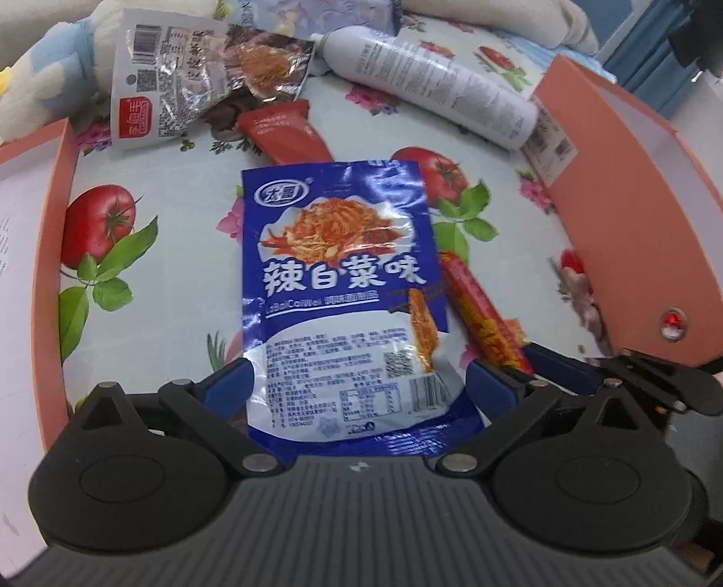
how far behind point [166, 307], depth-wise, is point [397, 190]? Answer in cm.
Close to 3.8 centimetres.
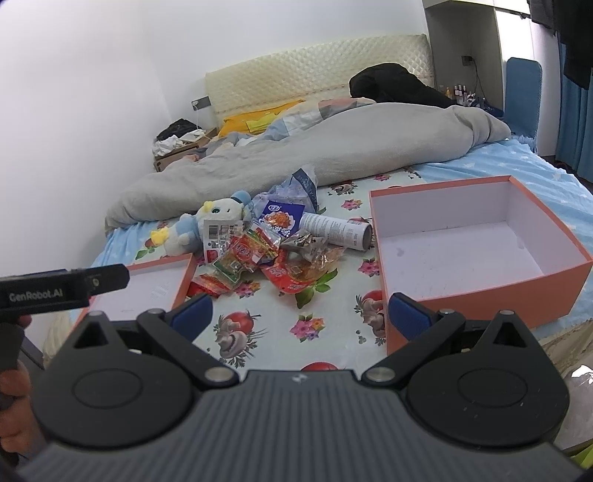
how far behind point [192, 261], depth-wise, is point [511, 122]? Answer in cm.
Close to 80.0 centimetres.
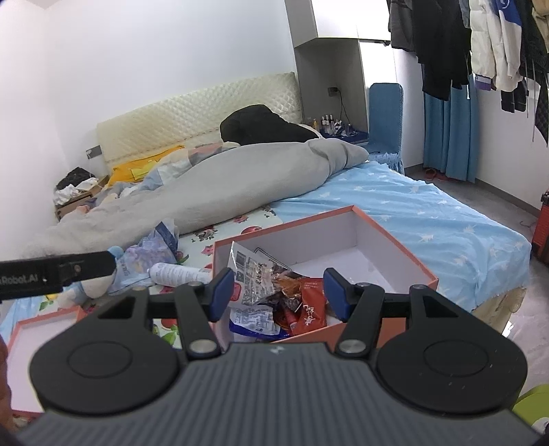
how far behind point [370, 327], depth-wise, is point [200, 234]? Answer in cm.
Close to 75.0 centimetres.
